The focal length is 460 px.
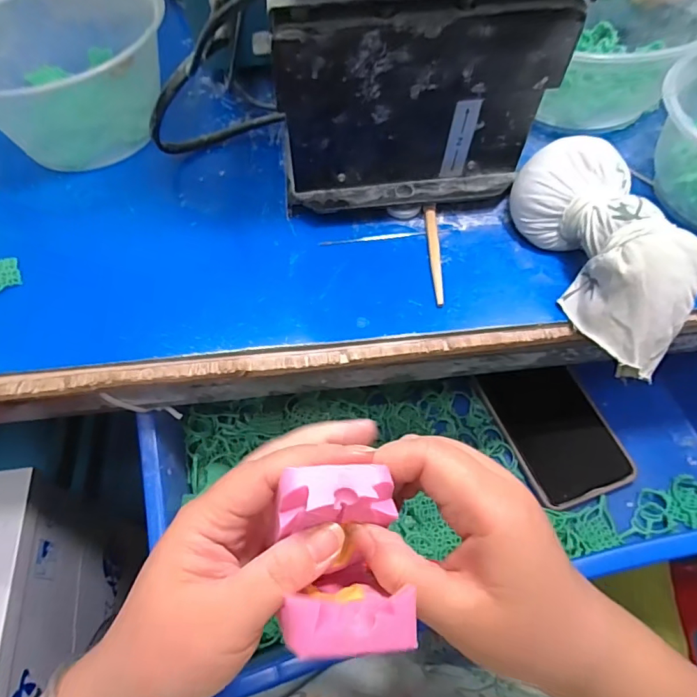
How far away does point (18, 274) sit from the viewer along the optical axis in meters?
0.298

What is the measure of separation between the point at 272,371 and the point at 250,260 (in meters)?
0.085

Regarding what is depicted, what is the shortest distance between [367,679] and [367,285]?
0.233m

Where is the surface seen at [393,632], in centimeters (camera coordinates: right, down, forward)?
(1.5, 9.6, 15.0)

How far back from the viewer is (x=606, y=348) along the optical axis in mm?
265

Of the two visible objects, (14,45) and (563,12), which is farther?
(14,45)

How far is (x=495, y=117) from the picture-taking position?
11.50 inches

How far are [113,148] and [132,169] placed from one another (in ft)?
0.072

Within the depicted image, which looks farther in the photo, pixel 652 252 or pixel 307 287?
pixel 307 287

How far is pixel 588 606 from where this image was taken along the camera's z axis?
0.180 metres

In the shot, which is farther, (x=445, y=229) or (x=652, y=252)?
(x=445, y=229)

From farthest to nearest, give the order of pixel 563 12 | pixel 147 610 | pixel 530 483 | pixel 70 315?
pixel 530 483 → pixel 70 315 → pixel 563 12 → pixel 147 610

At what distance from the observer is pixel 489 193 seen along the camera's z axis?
32.2cm

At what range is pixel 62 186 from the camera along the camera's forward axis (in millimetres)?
348

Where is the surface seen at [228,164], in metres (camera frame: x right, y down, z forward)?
(-0.095, -0.143, 0.361)

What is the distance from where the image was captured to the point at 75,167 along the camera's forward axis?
1.184 ft

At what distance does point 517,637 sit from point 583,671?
0.096 feet

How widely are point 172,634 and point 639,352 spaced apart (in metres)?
0.257

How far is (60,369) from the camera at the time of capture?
26.5 cm

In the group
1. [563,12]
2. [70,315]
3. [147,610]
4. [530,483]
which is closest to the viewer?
[147,610]

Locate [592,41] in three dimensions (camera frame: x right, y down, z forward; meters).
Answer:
(0.186, -0.236, 0.391)

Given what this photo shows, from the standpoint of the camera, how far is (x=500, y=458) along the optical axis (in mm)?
376

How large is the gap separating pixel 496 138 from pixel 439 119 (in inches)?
1.59
